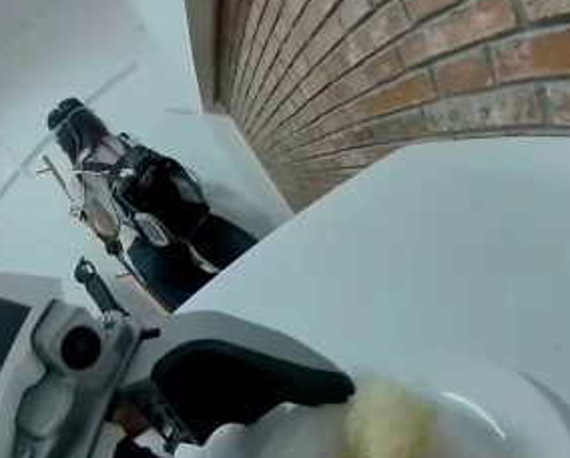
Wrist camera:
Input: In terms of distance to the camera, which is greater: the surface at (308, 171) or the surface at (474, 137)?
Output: the surface at (308, 171)
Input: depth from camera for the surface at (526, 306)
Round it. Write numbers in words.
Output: twelve centimetres
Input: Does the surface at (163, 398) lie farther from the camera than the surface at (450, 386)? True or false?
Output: true
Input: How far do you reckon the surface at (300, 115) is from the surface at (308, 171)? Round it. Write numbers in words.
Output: thirty-nine centimetres
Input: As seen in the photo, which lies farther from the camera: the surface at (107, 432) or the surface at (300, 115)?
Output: the surface at (300, 115)
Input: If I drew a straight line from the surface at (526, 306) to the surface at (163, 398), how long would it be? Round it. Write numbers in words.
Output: nineteen centimetres
